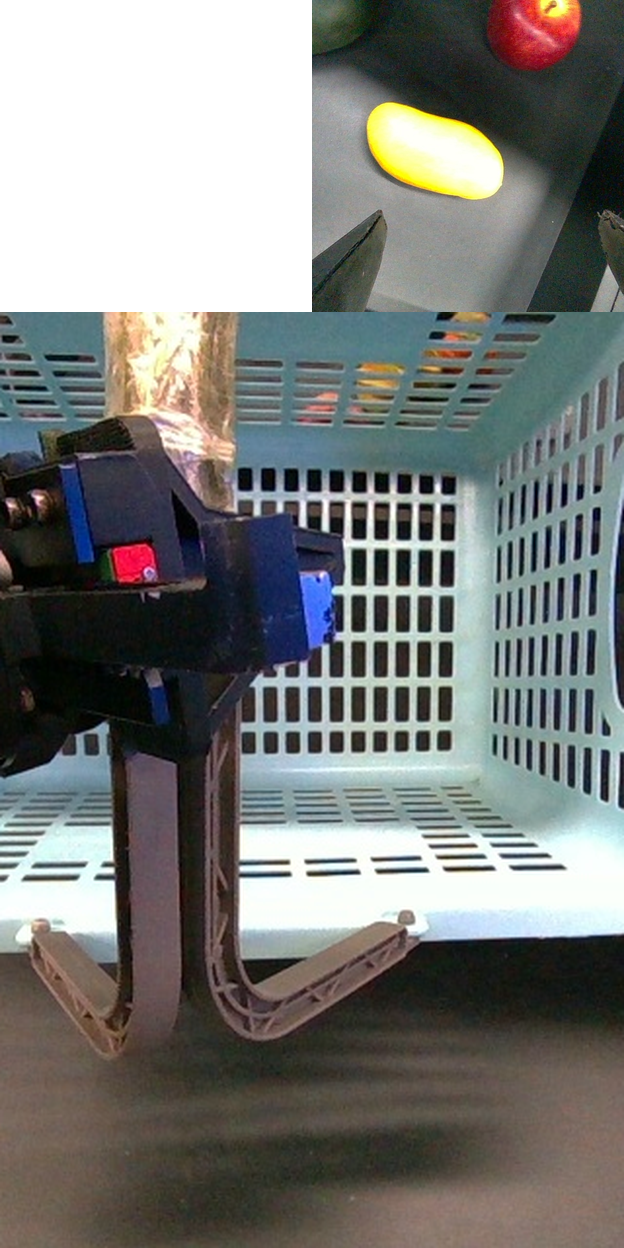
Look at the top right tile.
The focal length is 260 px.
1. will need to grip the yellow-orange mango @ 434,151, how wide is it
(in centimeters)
5.9 cm
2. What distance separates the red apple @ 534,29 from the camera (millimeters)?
208 mm
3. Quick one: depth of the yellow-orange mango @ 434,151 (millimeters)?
194 mm
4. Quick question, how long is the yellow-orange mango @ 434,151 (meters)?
0.113 m
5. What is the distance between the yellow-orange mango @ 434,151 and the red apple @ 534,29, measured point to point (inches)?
5.0 in
